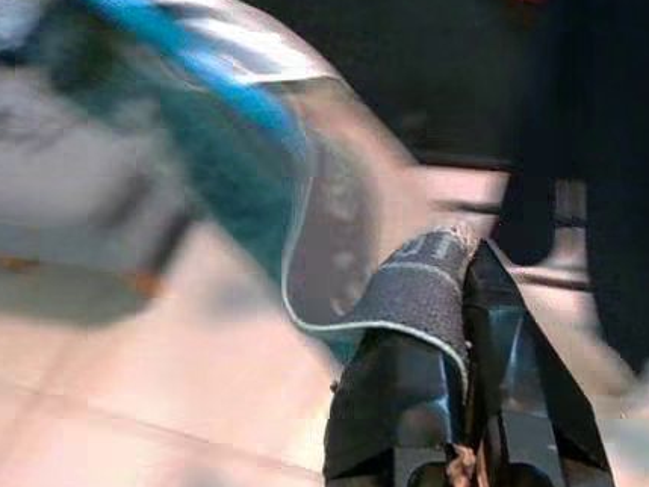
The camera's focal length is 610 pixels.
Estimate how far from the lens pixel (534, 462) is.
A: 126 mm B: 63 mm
B
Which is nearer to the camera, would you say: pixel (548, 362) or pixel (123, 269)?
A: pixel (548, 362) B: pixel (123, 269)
A
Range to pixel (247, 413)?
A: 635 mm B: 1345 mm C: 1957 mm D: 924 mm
D
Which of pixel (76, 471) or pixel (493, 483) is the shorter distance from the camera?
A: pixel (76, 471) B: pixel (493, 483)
B
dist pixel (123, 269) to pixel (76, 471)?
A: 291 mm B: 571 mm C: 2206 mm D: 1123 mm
A
